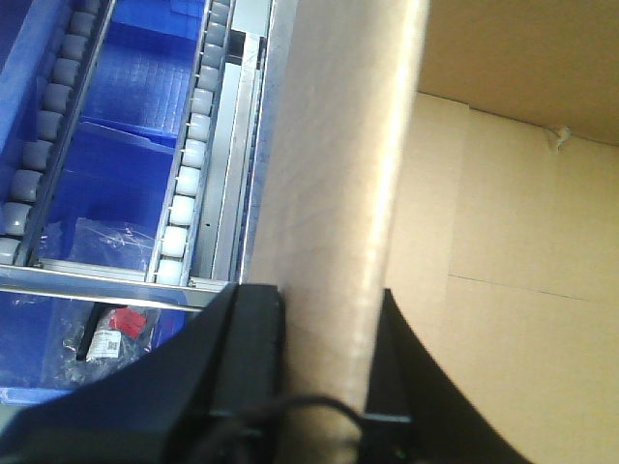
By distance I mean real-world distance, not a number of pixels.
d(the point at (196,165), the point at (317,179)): 45.9 centimetres
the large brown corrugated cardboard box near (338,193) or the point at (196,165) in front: The large brown corrugated cardboard box near (338,193)
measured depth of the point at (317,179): 9.8 centimetres
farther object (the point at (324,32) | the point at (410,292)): The point at (410,292)
